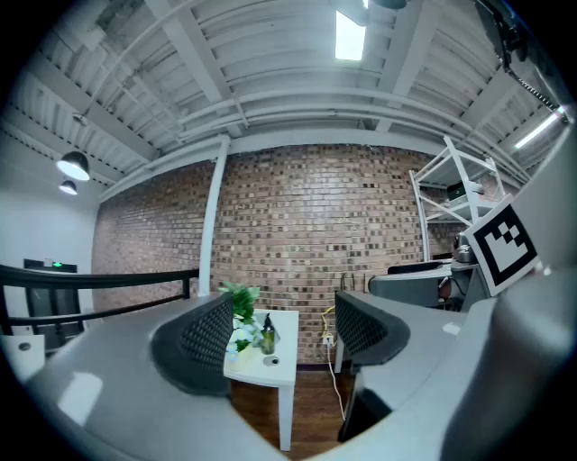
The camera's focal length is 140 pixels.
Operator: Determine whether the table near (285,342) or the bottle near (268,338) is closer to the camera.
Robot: bottle
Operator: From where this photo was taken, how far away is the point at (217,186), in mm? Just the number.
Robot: 1209
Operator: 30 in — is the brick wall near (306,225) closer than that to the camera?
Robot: Nope
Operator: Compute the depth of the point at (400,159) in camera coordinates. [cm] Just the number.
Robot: 131.2
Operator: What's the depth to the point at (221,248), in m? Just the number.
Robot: 1.233
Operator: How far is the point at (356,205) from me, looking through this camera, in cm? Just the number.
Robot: 122.8
